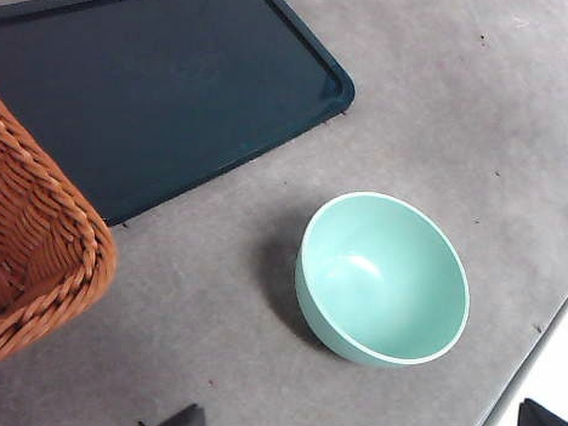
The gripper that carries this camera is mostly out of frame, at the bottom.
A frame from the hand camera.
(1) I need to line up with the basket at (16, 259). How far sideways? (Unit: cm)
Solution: 18.0 centimetres to the left
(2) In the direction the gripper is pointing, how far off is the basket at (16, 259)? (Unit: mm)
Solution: roughly 166 millimetres
